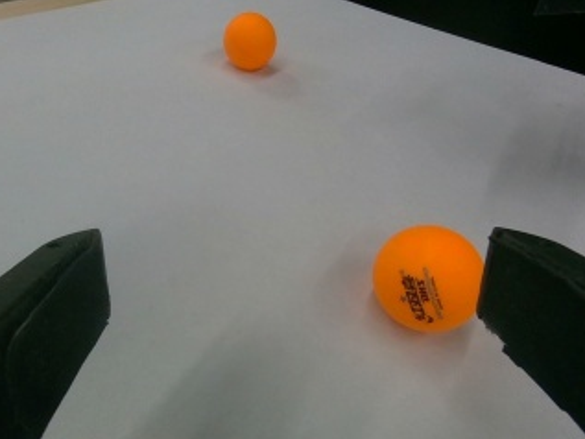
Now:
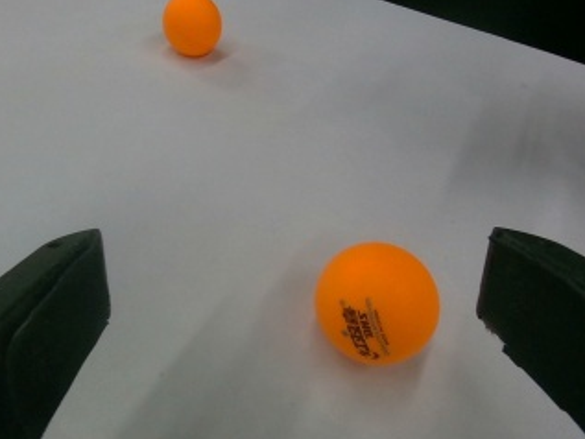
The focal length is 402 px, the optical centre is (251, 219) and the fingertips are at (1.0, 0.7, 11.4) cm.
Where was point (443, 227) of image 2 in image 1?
[484, 227]
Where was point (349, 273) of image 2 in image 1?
[407, 248]
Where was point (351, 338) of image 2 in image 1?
[409, 303]
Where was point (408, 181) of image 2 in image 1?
[450, 185]
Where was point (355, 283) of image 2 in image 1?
[413, 256]
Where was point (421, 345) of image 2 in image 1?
[470, 315]
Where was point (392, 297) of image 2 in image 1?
[446, 269]
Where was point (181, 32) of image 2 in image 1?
[240, 47]
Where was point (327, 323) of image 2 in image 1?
[385, 293]
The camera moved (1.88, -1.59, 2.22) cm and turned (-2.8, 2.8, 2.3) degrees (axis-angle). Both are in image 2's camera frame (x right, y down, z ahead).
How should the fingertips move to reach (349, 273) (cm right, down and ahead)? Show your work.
Match in image 1: (407, 248)
Lens distortion: small
With the camera's turn undone = (407, 248) rotated by (2.8, -2.8, -2.3) degrees = (385, 222)
Parallax in y = 222 - 273 = -51 px
Pixels from centre = 222 - 219 = 3 px
Depth = (focal length · move down - pixels from centre · move ahead) / parallax = (402 · (-1.59) - 3 · 2.22) / (-51) = (-639.18 - 6.66) / (-51) = -645.84 / (-51) = 12.7 cm
Right of the camera = (x - centre x) · depth / focal length = (349 - 251) · 12.7 / 402 = 3.1 cm
Down from the camera = (y - centre y) · depth / focal length = (273 - 219) · 12.7 / 402 = 1.7 cm
Offset = (right, down, depth) - fingertips = (3.1, 1.7, 12.7) - (1.0, 0.7, 11.4) = (2.1, 1.0, 1.3) cm
Between the fingers? maybe
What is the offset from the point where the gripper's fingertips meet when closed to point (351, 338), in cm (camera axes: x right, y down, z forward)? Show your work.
Match in image 1: (409, 303)
Lens distortion: small
With the camera's turn undone = (409, 303) rotated by (2.8, -2.8, -2.3) degrees = (388, 276)
Parallax in y = 276 - 338 = -62 px
Pixels from centre = 276 - 219 = 57 px
Depth = (focal length · move down - pixels from centre · move ahead) / parallax = (402 · (-1.59) - 57 · 2.22) / (-62) = (-639.18 - 126.54) / (-62) = -765.72 / (-62) = 12.4 cm
Right of the camera = (x - centre x) · depth / focal length = (351 - 251) · 12.4 / 402 = 3.1 cm
Down from the camera = (y - centre y) · depth / focal length = (338 - 219) · 12.4 / 402 = 3.7 cm
Offset = (right, down, depth) - fingertips = (3.1, 3.7, 12.4) - (1.0, 0.7, 11.4) = (2.1, 3.0, 1.0) cm
Between the fingers? no
